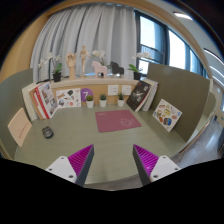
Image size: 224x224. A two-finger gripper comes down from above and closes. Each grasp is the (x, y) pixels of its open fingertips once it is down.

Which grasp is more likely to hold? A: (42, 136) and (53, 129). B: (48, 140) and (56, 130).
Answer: A

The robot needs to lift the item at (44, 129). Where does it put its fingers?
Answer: [[42, 136], [53, 129]]

